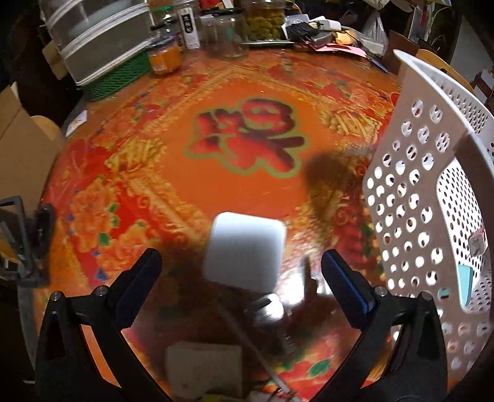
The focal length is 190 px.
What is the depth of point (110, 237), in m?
0.16
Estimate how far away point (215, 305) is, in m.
0.13
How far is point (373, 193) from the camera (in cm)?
12.5
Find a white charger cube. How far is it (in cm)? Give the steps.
Position in the image: (246, 246)
Edge pixels: (208, 243), (281, 258)
Apparent size = sqrt((281 - 208)**2 + (258 - 243)**2) = 75 px
Physical size ~ 4.6 cm
Distance from the camera = focal length * physical size / apparent size = 190 * 4.6 / 75 = 11.7 cm
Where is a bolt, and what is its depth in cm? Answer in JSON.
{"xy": [381, 291], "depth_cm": 6.1}
